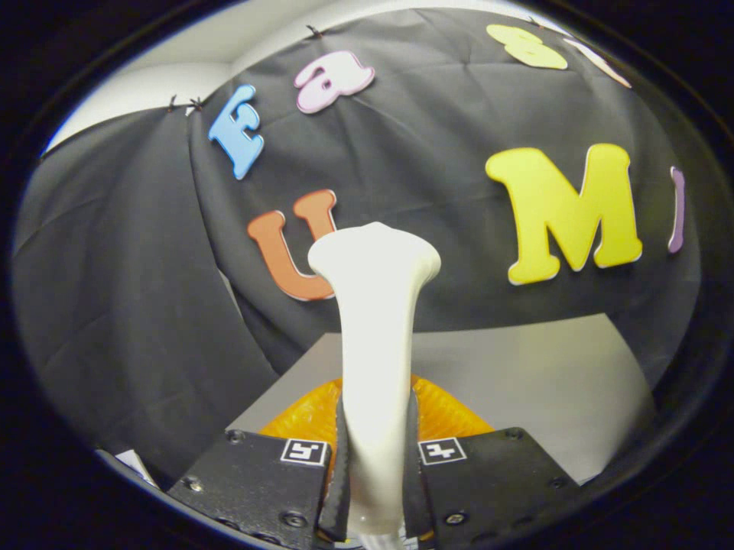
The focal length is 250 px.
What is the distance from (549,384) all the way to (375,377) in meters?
0.234

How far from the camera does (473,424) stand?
0.249 ft

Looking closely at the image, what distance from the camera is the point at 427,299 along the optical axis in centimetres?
54.0

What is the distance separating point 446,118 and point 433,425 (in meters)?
0.558

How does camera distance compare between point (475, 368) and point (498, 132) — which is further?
point (498, 132)

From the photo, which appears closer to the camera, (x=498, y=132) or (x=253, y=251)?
(x=498, y=132)

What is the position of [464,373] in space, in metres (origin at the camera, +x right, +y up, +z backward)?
(0.121, -0.143, -0.268)

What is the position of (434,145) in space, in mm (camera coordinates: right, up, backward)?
(135, 306, -425)

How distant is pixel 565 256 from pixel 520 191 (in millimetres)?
180

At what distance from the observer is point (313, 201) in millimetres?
565

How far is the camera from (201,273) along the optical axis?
63.0 cm

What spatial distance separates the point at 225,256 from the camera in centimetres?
66.6

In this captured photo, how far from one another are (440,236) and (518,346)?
0.300 metres

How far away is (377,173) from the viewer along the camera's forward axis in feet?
1.623

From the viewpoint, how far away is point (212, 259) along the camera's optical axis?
668 mm

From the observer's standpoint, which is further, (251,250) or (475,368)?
(251,250)

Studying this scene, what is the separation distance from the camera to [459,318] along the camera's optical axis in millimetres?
521

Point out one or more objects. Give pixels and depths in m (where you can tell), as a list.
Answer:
- garment steamer [376, 336]
- pale grey matte table [541, 382]: 0.201 m
